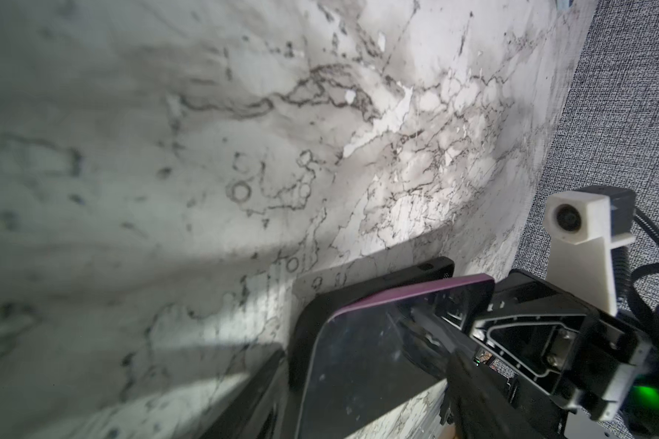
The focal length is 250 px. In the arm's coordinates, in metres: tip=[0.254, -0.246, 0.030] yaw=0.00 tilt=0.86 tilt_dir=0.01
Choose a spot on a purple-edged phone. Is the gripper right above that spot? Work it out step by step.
Purple-edged phone: at (365, 360)
Going straight down, the gripper lands at: (342, 349)
Offset right in the image ≈ 0.012 m
Offset up in the image ≈ -0.016 m
Image right, in the arm's axes = (cos(yaw), sin(yaw)) = (cos(0.00), sin(0.00)) = (1.000, 0.000)
Image up, in the arm's axes = (-sin(yaw), cos(yaw)) = (0.000, 1.000)
Move = offset right · image right + offset up · image up = 0.012 · (1.000, 0.000) + (-0.016) · (0.000, 1.000) = (0.012, -0.016) m
Target = tip + move = (0.254, -0.246) + (0.012, -0.016) = (0.266, -0.262) m
Distance to move = √(0.012² + (-0.016)²) = 0.02000 m
Lined up (within 0.02 m)? 0.02000 ≥ 0.02, so no
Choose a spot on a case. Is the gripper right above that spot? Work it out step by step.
Case: at (384, 283)
Going straight down, the gripper lands at: (342, 349)
Offset right in the image ≈ 0.037 m
Offset up in the image ≈ 0.005 m
Image right, in the arm's axes = (cos(yaw), sin(yaw)) = (cos(0.00), sin(0.00)) = (1.000, 0.000)
Image up, in the arm's axes = (-sin(yaw), cos(yaw)) = (0.000, 1.000)
Move = offset right · image right + offset up · image up = 0.037 · (1.000, 0.000) + 0.005 · (0.000, 1.000) = (0.037, 0.005) m
Target = tip + move = (0.254, -0.246) + (0.037, 0.005) = (0.291, -0.241) m
Distance to move = √(0.037² + 0.005²) = 0.037 m
Lined up (within 0.02 m)? 0.037 ≥ 0.02, so no
